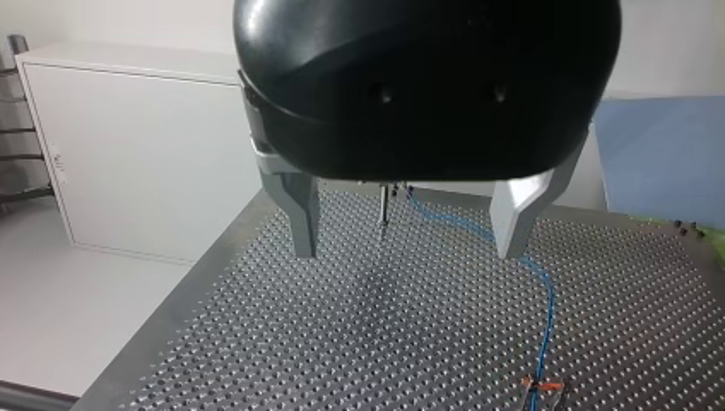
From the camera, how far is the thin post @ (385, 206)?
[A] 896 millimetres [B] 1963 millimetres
A
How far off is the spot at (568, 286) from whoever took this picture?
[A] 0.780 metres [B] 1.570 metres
A
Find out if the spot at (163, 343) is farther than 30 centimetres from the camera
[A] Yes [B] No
A
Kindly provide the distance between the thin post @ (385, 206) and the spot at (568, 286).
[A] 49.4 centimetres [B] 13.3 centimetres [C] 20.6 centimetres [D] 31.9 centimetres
D
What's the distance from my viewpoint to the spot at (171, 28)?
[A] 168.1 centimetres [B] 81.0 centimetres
A
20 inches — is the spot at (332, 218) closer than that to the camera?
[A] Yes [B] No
B
